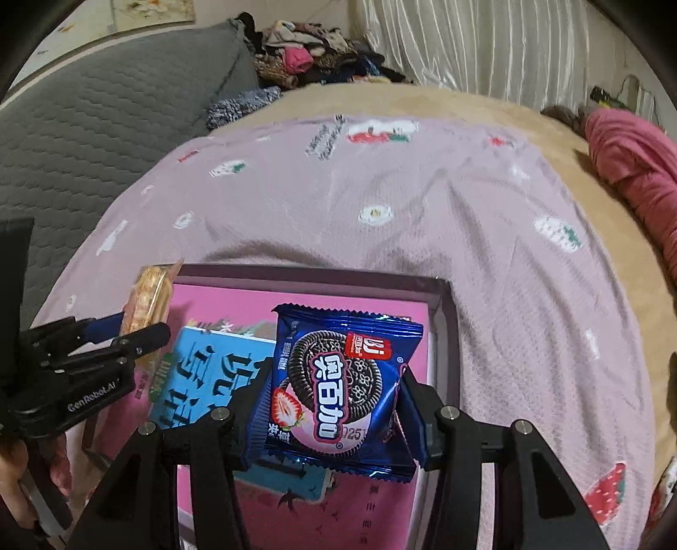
Q: How far back is the spot at (155,225) relative to the spot at (362,337), as seen by the camera, in cm? Roughly is fine. Answer in JSON.
A: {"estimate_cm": 23}
Q: Using depth, how far is the spot at (251,143) from the spot at (155,225), in cm? Roughly is fine. Answer in JSON.
A: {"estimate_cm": 27}
Q: Which is nearer in depth, the spot at (263,418) or the spot at (370,176)? Answer in JSON.
A: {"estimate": "spot at (263,418)"}
Q: If I'm looking through this camera, how far away is the spot at (279,346), in cm? Roughly is fine. Answer in JSON.
A: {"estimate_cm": 11}
